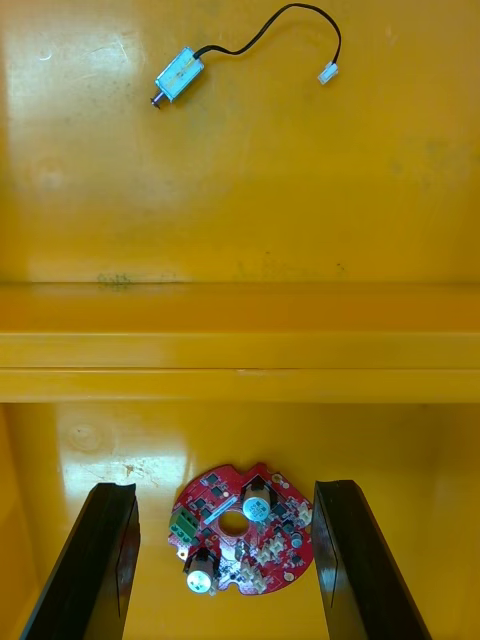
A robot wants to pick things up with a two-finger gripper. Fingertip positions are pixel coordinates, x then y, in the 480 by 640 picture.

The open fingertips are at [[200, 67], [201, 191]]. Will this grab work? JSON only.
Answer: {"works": false, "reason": "finger_hits_object"}

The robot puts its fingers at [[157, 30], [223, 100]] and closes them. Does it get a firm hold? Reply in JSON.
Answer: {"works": true}

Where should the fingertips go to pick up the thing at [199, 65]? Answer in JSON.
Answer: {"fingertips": [[149, 53], [201, 113]]}

